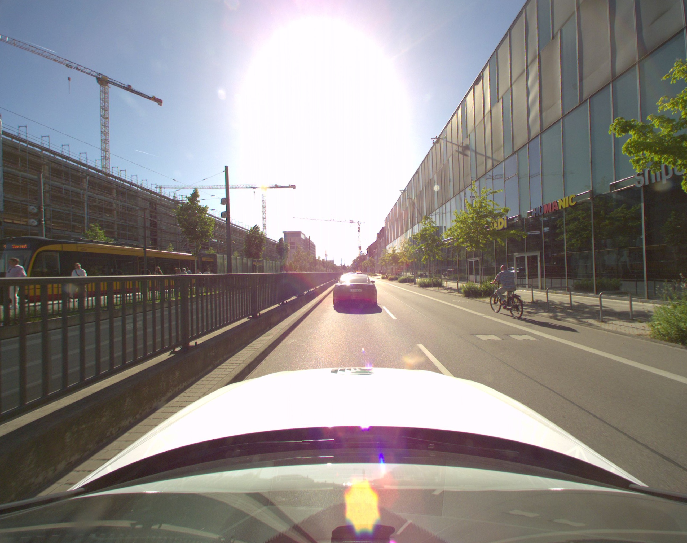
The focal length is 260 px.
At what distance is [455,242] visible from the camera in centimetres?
1609

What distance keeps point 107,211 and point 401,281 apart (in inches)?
2485

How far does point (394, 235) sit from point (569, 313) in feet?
188

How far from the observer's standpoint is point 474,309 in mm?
10392

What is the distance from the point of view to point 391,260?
45053 mm

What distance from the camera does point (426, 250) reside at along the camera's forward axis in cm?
2437

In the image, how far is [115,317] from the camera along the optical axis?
242 centimetres

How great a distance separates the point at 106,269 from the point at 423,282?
23520mm

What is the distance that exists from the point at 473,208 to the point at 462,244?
2.72 meters

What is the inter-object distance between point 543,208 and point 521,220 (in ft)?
7.16

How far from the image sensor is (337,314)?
918 cm

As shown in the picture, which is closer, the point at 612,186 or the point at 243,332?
the point at 243,332

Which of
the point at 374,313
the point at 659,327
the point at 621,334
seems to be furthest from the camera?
the point at 374,313

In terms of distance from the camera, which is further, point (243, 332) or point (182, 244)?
point (182, 244)

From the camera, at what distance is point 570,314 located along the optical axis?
8515mm

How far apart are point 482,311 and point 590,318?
3.01 m

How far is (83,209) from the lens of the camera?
4379 cm

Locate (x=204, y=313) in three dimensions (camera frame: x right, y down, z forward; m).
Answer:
(-2.16, 0.64, 3.86)

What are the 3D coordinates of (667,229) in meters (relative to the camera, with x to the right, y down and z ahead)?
(31.67, -3.97, 25.49)

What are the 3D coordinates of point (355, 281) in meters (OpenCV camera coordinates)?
(0.31, 0.49, 10.83)

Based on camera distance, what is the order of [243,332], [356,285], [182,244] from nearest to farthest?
[243,332] < [356,285] < [182,244]

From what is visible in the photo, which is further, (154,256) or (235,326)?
(154,256)

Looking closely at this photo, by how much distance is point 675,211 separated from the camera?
24.8 metres
